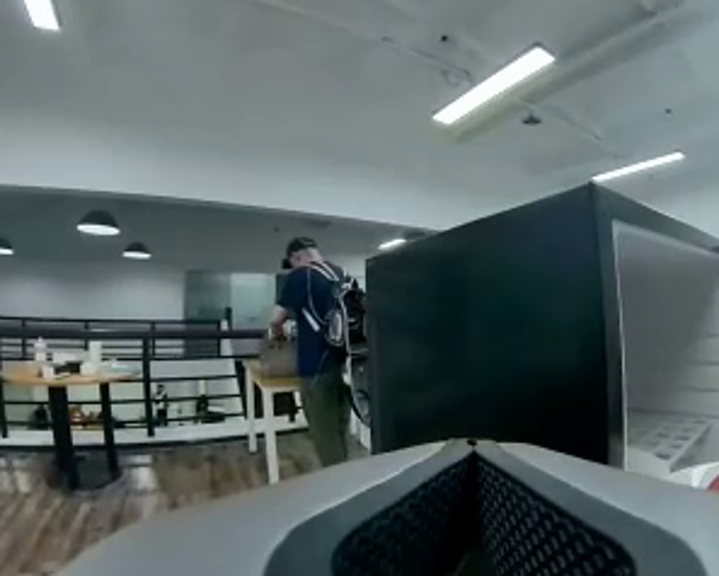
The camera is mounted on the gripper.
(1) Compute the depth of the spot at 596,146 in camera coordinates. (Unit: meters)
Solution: 3.875 meters
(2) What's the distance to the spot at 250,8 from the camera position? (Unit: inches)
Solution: 103.2 inches
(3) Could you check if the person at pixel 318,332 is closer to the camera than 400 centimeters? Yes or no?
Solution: yes
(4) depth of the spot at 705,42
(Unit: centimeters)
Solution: 185.4 centimeters
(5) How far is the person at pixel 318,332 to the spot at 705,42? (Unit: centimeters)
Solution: 401.3 centimeters
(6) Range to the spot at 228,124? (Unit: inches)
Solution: 126.4 inches
